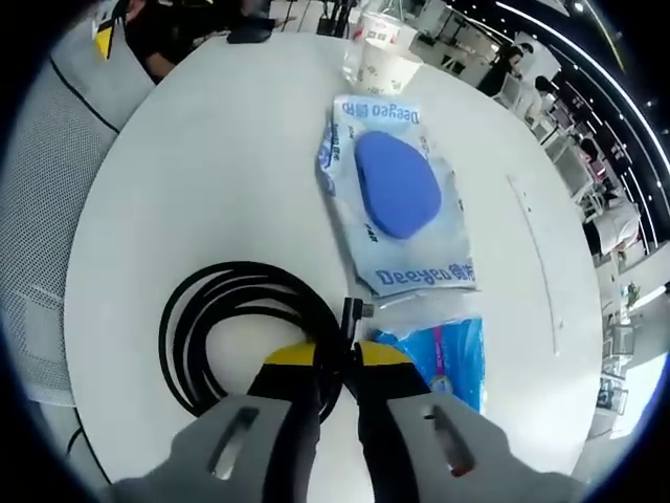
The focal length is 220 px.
The range from the camera to the point at (182, 205) is 5.3 inches.
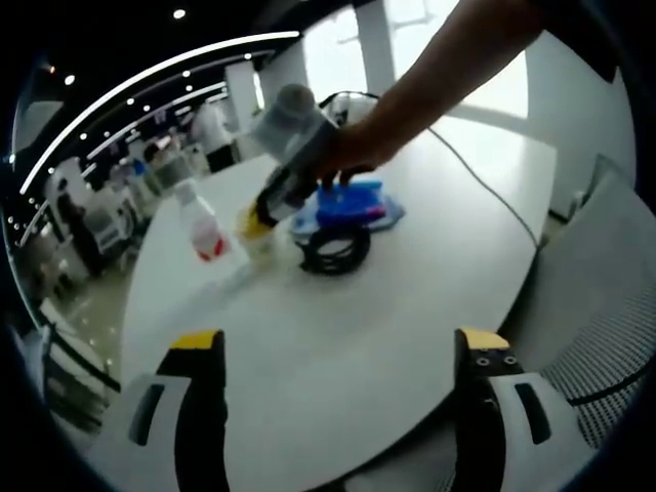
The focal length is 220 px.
The range from the camera to the blue packet near (347, 205) is 15.9 inches.
